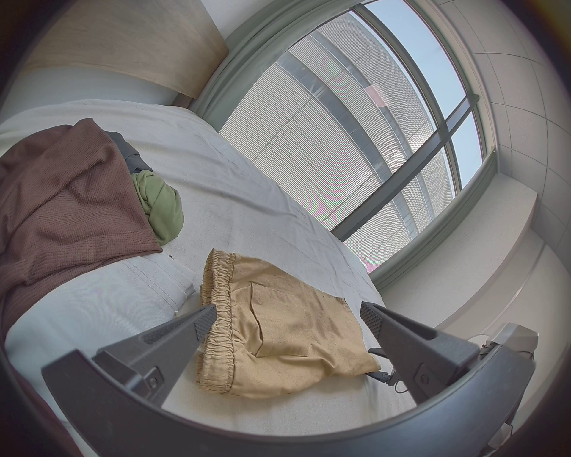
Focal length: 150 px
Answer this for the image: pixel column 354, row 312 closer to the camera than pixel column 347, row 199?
yes

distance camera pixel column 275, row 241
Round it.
around 45 centimetres

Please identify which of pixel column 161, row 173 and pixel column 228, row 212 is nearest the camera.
pixel column 161, row 173

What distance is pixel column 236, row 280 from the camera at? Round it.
around 20 centimetres

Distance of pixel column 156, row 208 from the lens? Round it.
around 18 centimetres

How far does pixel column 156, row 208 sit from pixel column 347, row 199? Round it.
around 139 centimetres

